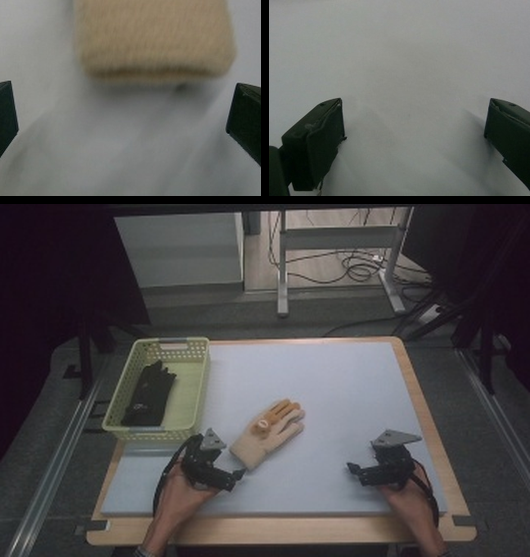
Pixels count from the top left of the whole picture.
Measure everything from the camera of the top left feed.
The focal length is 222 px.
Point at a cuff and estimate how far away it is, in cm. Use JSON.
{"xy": [154, 26], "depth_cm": 9.2}
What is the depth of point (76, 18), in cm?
10.0
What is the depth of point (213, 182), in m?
0.106
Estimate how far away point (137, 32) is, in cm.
9.1
